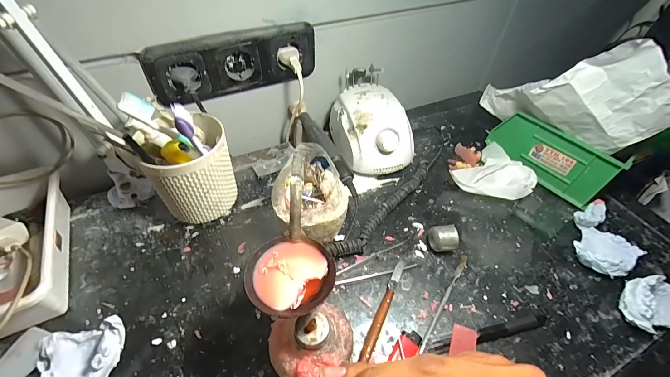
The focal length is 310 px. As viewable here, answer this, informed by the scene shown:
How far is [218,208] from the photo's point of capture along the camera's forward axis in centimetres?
39.4

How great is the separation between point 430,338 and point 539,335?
11.7cm

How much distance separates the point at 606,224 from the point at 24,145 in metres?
0.745

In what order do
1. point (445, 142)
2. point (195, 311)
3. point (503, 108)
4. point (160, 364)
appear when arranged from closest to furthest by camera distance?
1. point (160, 364)
2. point (195, 311)
3. point (503, 108)
4. point (445, 142)

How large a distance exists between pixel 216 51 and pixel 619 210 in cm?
59.0

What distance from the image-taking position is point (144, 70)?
37.6cm

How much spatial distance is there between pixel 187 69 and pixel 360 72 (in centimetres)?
24.4

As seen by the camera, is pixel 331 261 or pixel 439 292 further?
pixel 439 292

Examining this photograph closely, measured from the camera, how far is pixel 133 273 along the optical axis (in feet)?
1.173

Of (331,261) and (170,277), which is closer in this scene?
(331,261)

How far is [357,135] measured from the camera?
0.445 metres

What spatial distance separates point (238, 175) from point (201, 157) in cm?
14.0

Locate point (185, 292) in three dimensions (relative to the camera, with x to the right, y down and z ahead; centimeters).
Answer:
(-16.5, 11.4, 34.5)

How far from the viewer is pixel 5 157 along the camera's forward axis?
36.4 centimetres

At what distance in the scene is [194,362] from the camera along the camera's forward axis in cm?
30.0

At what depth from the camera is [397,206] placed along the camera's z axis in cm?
43.6

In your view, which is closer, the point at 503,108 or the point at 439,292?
the point at 439,292

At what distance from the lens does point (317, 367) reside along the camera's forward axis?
0.258 m

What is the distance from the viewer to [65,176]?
0.401m

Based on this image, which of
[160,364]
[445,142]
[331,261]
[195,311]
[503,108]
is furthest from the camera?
[445,142]

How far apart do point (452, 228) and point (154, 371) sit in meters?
0.345

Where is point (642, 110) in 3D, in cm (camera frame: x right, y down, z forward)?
(33.0, -8.4, 33.6)

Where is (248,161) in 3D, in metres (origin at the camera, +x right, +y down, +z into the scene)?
(-0.134, -0.041, 0.486)
